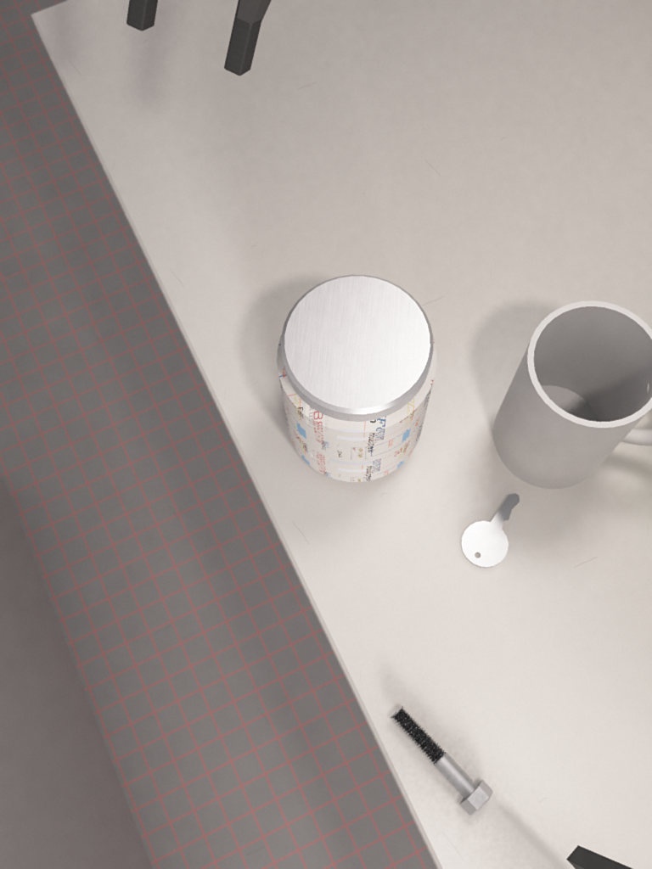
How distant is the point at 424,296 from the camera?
1.937ft

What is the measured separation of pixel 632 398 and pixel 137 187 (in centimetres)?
35.4

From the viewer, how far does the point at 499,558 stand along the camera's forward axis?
20.90 inches

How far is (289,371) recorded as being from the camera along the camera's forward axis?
0.449 m

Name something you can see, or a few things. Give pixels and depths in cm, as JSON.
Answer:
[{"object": "key", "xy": [489, 537], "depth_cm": 53.5}, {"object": "bolt", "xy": [446, 765], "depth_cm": 48.6}]

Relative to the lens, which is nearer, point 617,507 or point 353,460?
point 353,460

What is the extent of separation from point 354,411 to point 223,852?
3.271 ft

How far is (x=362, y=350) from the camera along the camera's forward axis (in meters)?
0.452

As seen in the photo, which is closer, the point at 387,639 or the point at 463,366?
the point at 387,639

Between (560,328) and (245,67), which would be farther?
(560,328)

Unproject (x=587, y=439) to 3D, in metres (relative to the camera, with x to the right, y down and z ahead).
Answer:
(0.132, 0.002, 0.458)

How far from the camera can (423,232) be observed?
0.606 m

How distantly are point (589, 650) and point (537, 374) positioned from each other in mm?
162

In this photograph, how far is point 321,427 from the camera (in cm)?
46.4

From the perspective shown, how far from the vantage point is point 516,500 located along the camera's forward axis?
0.542 meters

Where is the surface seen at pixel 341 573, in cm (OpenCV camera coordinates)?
(0.9, 8.1, 53.3)

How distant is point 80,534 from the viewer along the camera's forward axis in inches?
54.58

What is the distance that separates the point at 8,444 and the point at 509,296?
105.4 centimetres
